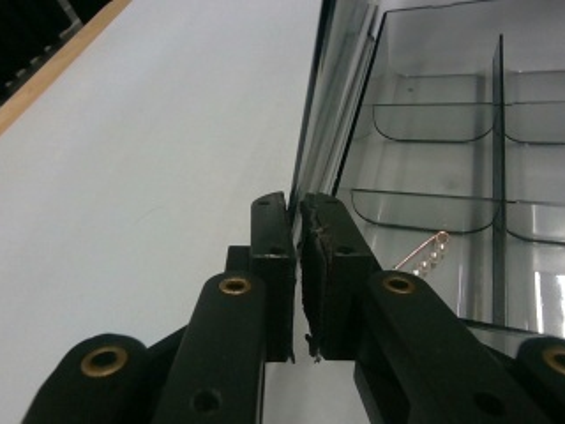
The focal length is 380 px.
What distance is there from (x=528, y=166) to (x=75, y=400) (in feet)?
0.673

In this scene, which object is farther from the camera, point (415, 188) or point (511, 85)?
point (511, 85)

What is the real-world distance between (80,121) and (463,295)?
320 millimetres

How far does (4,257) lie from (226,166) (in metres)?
0.158

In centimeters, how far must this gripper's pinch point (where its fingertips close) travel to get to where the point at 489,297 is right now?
9.2

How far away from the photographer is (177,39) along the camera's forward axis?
375mm

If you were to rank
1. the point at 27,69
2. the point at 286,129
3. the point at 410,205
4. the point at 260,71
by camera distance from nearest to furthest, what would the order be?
the point at 410,205 → the point at 286,129 → the point at 260,71 → the point at 27,69

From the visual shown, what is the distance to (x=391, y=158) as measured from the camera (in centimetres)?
21.1

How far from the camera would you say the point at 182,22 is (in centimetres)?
39.8

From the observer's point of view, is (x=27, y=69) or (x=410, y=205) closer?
(x=410, y=205)

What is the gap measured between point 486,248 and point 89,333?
7.51 inches

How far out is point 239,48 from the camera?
0.331 metres

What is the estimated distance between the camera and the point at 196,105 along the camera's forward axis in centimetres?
29.4

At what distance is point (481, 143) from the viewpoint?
203 millimetres

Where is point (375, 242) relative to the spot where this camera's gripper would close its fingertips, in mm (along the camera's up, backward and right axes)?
(-7, -67, 41)

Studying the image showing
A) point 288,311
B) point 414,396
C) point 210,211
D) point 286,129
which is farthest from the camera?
point 286,129

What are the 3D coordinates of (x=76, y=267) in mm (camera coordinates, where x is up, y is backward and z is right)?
(-33, -217, -121)

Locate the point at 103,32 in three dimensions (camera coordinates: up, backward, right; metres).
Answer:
(0.212, -0.438, -0.212)

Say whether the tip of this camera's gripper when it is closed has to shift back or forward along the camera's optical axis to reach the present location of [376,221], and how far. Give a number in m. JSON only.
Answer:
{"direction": "forward", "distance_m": 0.074}

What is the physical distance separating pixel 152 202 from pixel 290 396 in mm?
145

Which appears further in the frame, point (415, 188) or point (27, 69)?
point (27, 69)

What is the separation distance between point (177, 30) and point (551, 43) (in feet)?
1.049

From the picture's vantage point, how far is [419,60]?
0.244 m

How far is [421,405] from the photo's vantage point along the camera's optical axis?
5.1 centimetres

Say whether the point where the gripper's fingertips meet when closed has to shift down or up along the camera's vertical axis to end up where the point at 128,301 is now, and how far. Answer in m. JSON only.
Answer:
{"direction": "down", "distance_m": 0.039}

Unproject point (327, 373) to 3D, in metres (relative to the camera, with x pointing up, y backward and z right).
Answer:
(-0.063, -0.151, 0.017)

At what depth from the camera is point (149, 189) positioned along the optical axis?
0.244 metres
